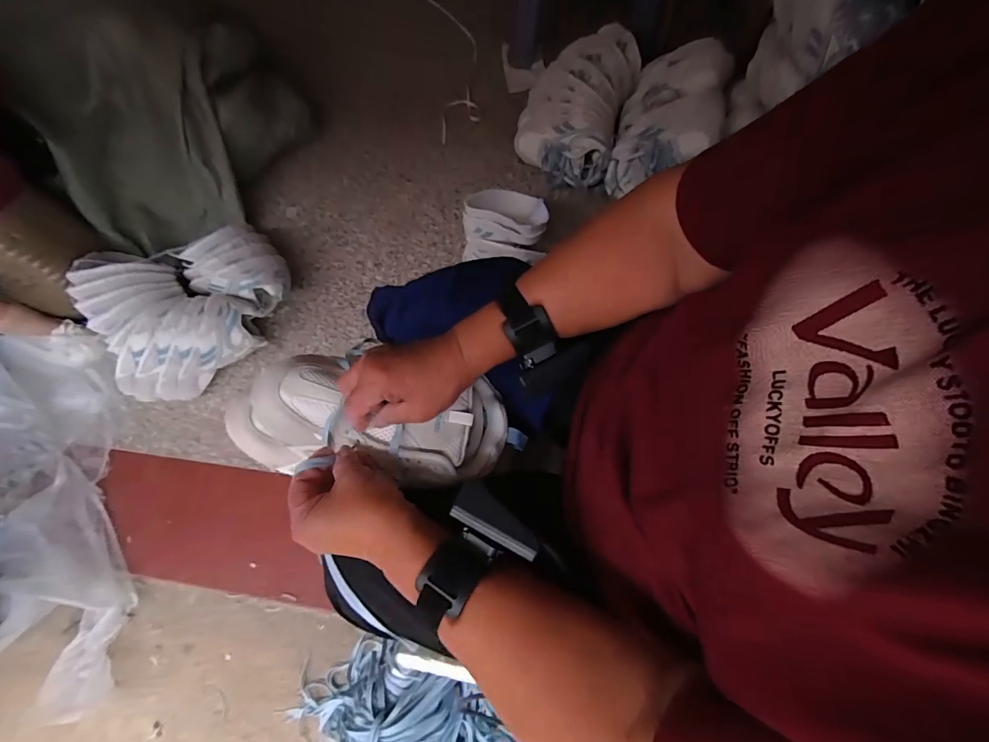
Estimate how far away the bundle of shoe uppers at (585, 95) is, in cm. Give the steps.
Opposite edges: (615, 22), (558, 181)
Actual size ≈ 39.4 cm
Apparent size = √((615 − 558)² + (181 − 22)²) = 169 px
Focal length ≈ 440 px
Distance = focal length × actual size ÷ apparent size = 440 × 39.4 ÷ 169 = 102.6 cm
